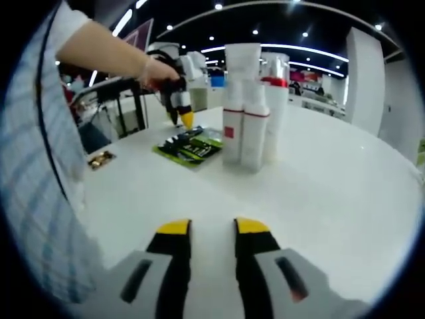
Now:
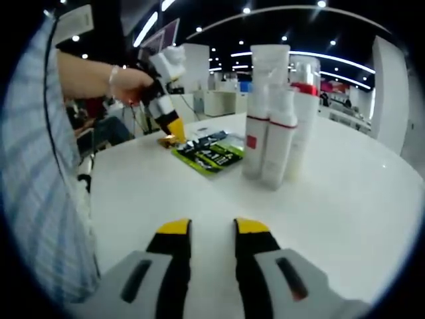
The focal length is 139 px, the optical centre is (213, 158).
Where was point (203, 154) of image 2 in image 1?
[184, 149]
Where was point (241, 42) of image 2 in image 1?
[211, 38]
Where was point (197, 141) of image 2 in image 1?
[176, 137]
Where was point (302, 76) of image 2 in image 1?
[272, 71]
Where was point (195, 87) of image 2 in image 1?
hidden
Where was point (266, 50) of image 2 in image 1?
[238, 48]
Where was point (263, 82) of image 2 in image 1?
[237, 78]
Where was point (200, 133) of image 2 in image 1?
[178, 130]
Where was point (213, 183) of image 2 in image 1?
[197, 173]
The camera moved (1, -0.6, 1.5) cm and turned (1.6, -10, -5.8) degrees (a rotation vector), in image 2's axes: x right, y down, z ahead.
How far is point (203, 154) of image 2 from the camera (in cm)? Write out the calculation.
Same point in image 1: (184, 149)
Lens distortion: small
Without the rotation = (184, 149) rotated by (-1.6, 10, 5.8) degrees = (209, 151)
Shift in x = 209 - 203 = 6 px, too small to triangulate
Depth by eye ≈ 23.7 cm
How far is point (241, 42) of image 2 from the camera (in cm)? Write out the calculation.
Same point in image 1: (211, 38)
Lens distortion: too large to triangulate
Depth by eye ≈ 349.2 cm
